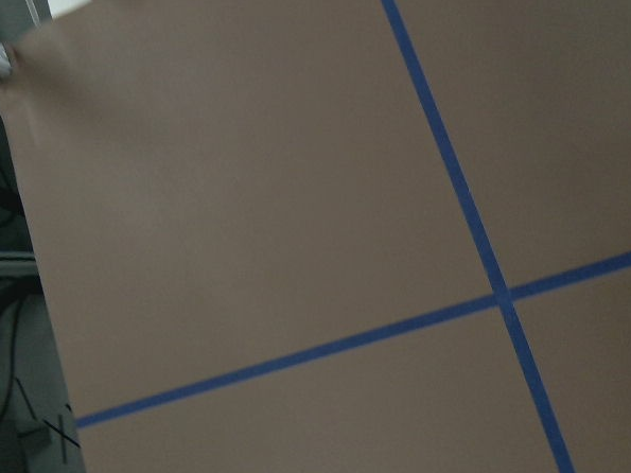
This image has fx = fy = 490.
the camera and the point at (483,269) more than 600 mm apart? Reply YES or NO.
NO
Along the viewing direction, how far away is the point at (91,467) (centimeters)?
around 49.0 cm
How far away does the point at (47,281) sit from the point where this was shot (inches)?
around 20.3 in
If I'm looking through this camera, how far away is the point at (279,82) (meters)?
around 0.444 m
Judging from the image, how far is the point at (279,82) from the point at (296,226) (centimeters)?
around 13.1 cm
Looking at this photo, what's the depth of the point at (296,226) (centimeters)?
around 43.5 cm
